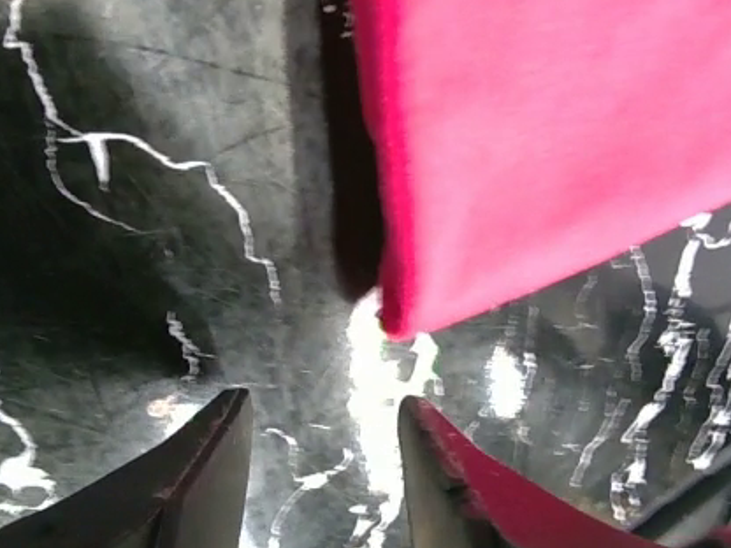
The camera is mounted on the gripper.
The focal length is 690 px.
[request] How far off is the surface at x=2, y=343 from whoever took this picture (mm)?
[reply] About 120 mm from the camera.
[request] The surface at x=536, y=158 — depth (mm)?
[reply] Roughly 150 mm.
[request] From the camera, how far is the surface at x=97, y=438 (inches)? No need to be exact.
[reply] 6 in, roughly.
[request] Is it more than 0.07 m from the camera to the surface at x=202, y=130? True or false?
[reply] true
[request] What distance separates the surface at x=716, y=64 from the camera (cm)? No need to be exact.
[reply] About 17 cm from the camera.
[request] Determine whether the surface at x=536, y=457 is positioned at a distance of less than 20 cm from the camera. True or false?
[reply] false
